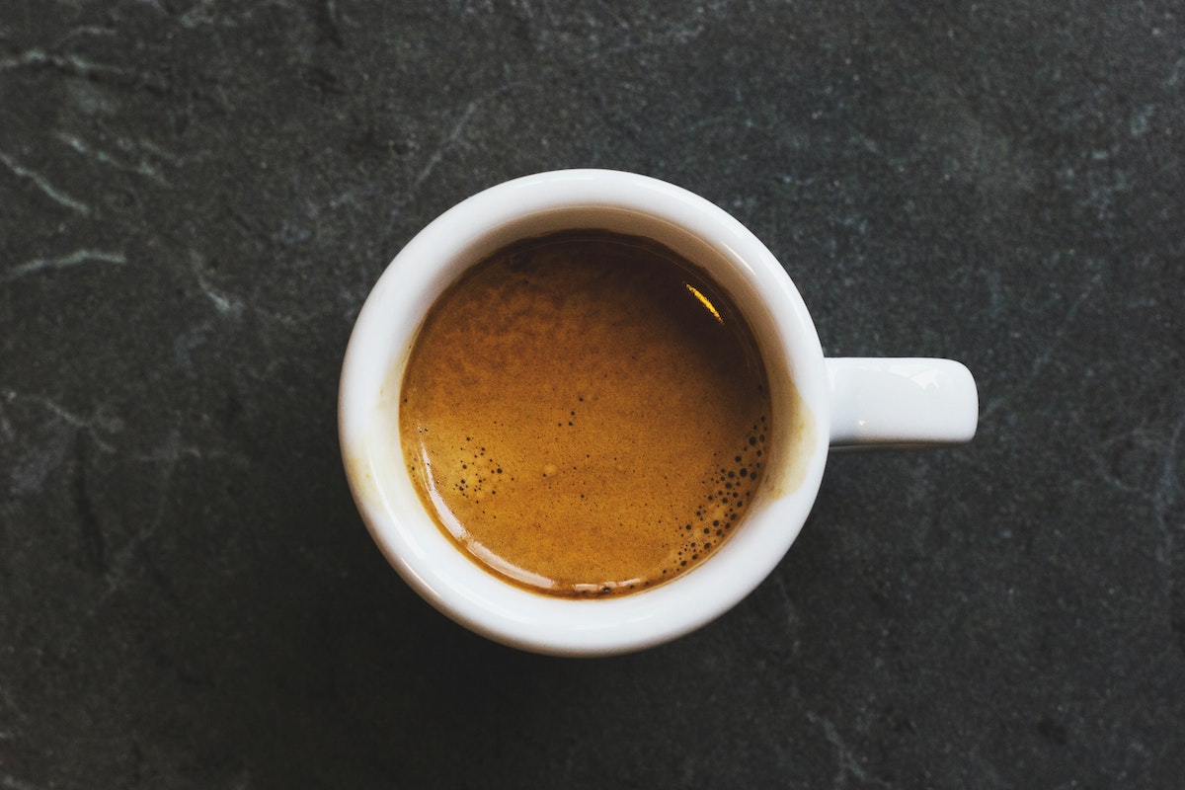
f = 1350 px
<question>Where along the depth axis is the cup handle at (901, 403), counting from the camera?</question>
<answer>around 189 millimeters</answer>
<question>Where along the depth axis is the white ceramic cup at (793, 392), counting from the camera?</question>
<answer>around 189 millimeters</answer>
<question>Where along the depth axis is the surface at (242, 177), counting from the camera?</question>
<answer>around 229 millimeters</answer>
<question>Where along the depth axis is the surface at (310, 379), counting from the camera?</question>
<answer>around 228 millimeters</answer>
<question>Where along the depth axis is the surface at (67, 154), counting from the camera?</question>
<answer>around 230 millimeters</answer>
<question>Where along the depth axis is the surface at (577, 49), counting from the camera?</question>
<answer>around 230 millimeters</answer>
